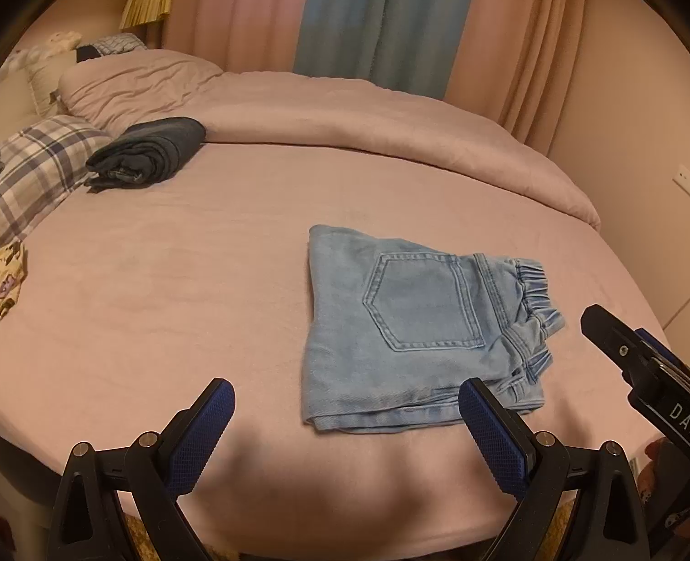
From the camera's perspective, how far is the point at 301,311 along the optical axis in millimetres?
253

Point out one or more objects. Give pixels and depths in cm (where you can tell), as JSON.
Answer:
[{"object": "light-blue denim pants", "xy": [410, 334], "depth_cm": 22.0}, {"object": "plaid pillow", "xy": [37, 175]}, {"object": "dark rolled garment", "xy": [151, 154], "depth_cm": 37.3}, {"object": "bed", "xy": [214, 270], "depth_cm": 27.3}]

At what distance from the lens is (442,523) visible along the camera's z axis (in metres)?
0.13

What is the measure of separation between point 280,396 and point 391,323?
0.344ft

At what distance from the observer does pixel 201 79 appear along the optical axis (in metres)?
0.79

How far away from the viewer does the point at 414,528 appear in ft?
0.42

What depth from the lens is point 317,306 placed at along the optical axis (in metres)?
0.22

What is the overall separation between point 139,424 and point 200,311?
0.12 metres

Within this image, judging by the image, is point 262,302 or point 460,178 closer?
point 262,302

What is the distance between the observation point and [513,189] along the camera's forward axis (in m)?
0.63

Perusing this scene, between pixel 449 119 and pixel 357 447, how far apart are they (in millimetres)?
1069

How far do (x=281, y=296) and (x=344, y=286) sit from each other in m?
0.07

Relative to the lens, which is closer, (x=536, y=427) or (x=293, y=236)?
(x=536, y=427)

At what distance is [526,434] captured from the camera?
64 mm

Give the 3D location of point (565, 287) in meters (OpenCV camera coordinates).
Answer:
(0.367, 0.005, 0.360)

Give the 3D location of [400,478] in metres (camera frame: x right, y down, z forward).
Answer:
(0.038, 0.136, 0.155)

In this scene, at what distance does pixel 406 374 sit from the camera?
0.623 feet

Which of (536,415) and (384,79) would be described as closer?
(536,415)
